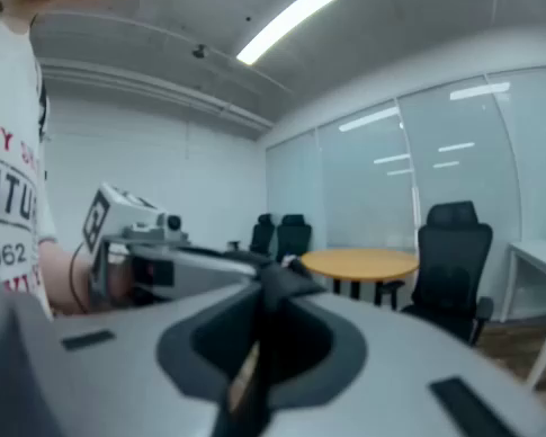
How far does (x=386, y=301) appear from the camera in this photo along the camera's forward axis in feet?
4.734

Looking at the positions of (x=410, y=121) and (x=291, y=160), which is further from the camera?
(x=291, y=160)

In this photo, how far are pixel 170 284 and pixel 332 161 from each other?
2134 mm

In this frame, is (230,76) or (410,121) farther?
(230,76)

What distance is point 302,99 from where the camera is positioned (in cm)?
218.5

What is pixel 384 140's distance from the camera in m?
1.499

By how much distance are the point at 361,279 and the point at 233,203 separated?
2075mm

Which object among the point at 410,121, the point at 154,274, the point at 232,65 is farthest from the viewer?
the point at 232,65

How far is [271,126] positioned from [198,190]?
1606mm

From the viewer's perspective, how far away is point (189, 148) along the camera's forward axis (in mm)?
2148

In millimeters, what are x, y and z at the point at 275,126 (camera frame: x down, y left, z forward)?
(-1533, -50, 2597)

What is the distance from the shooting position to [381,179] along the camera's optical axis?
157.3 centimetres

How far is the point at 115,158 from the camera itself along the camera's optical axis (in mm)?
1541

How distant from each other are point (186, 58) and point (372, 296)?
376.1cm

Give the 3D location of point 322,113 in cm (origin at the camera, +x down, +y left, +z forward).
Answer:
(-138.7, -67.7, 197.4)

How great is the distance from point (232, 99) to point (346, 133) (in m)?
1.965

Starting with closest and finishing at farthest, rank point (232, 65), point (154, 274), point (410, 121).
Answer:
point (154, 274) < point (410, 121) < point (232, 65)

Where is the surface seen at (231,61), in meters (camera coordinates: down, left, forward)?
(-2.278, 0.586, 1.833)

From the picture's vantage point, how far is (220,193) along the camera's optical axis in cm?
242.0

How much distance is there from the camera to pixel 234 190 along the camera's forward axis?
2569mm

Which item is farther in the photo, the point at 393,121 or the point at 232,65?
the point at 232,65

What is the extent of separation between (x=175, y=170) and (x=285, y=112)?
1.925 m

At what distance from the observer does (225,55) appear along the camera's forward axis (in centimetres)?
143.2
